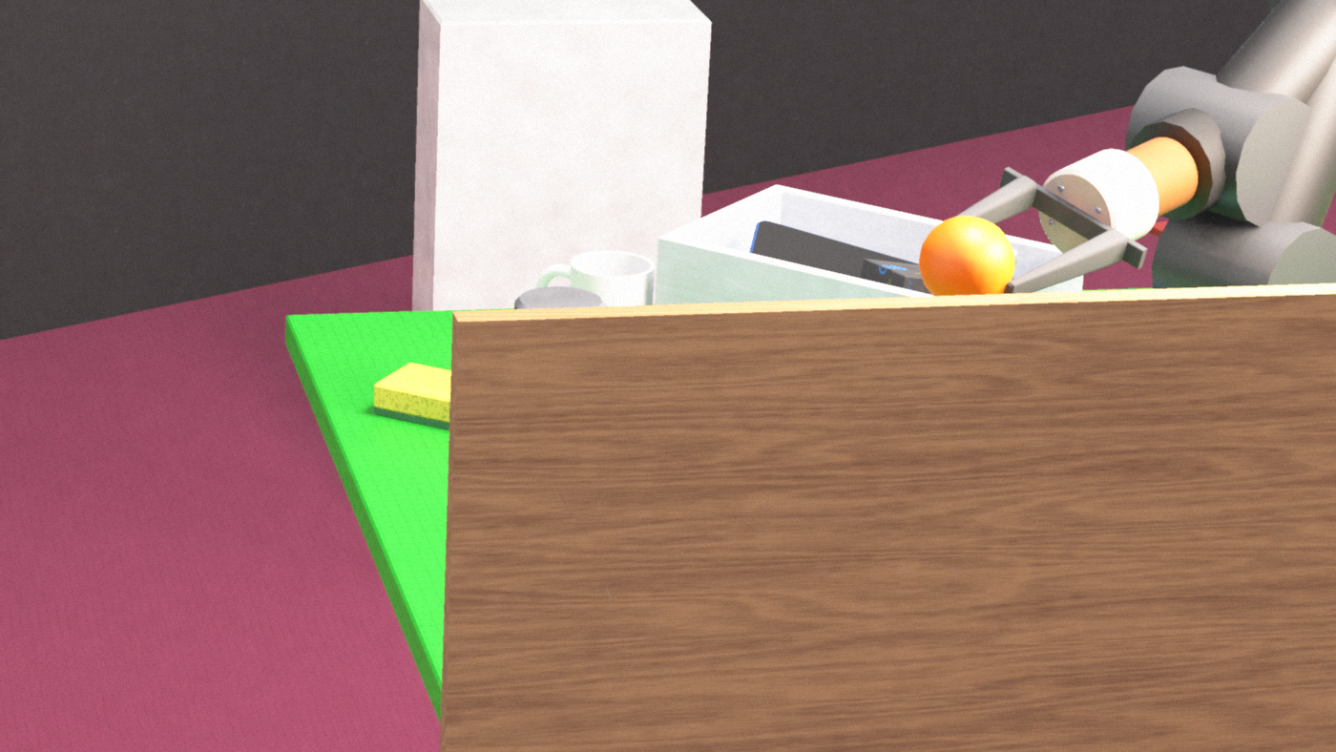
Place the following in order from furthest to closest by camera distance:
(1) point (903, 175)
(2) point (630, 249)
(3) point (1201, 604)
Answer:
(1) point (903, 175) > (2) point (630, 249) > (3) point (1201, 604)

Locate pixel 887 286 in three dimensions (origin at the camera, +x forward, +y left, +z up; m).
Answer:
(2.774, -0.177, 0.072)

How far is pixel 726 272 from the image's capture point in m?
2.841

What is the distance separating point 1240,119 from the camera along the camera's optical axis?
2.528 metres

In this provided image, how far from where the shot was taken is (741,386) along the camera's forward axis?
86.59 inches

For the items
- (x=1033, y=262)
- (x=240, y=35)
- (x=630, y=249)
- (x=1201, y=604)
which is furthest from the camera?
(x=240, y=35)

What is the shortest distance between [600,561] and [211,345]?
355.2 cm

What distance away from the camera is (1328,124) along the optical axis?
256.3 centimetres

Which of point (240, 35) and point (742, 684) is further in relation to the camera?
point (240, 35)

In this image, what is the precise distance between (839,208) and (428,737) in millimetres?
1560

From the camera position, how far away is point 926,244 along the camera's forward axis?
236.0 cm

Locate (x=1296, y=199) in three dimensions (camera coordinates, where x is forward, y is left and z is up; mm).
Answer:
(2564, -470, 132)

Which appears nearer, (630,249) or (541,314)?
(541,314)

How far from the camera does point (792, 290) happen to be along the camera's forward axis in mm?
2812

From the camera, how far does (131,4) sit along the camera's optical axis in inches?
222.35

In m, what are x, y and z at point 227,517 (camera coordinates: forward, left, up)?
(5.000, 0.642, -0.207)

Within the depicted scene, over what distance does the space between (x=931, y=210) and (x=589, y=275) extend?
3796mm

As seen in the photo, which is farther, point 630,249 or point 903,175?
point 903,175

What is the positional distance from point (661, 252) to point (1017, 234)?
3.700m

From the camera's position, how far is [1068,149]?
7081 millimetres

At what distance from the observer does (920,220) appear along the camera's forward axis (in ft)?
9.678

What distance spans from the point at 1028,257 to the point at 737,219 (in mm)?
253

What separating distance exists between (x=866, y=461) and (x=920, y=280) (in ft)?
1.946
